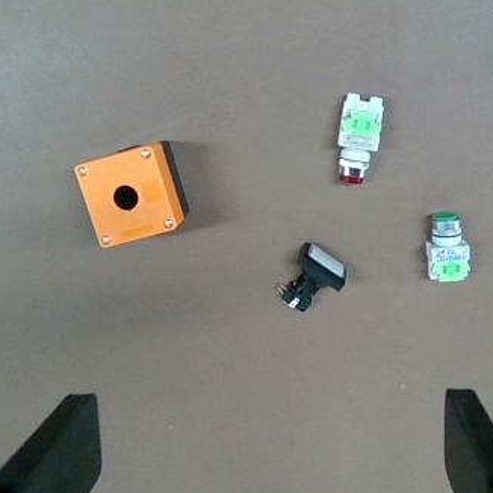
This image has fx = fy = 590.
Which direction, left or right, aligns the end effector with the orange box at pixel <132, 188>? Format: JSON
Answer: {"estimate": "left"}
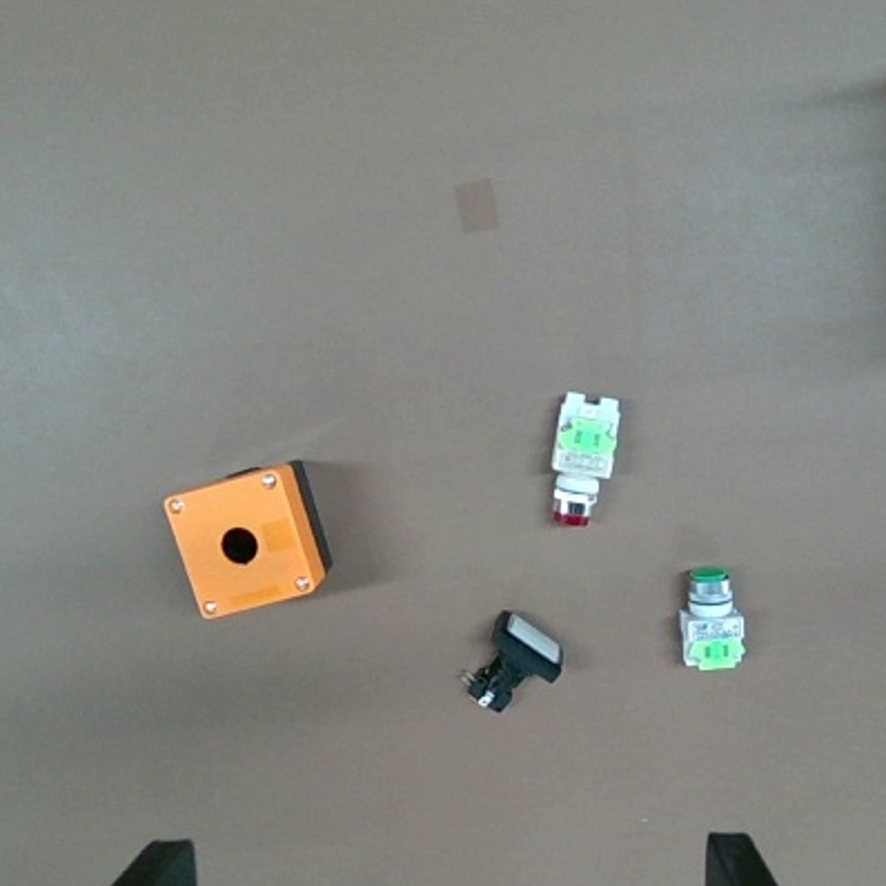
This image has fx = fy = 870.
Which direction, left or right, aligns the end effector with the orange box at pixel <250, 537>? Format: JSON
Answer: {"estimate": "left"}
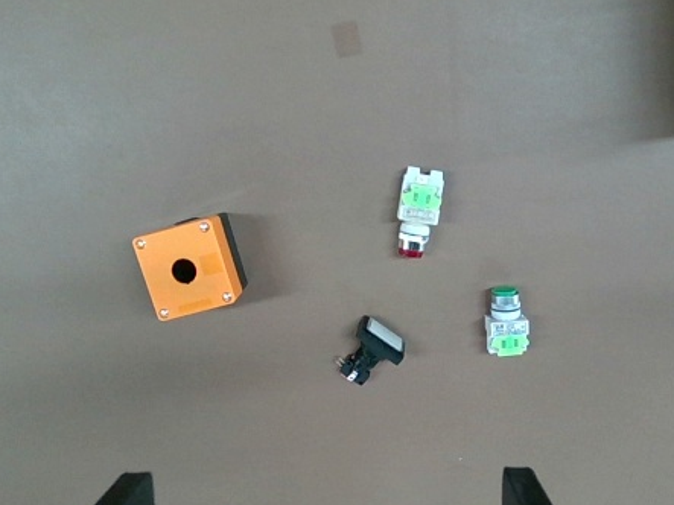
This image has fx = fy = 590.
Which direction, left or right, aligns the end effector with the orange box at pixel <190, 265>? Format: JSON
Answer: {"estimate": "left"}
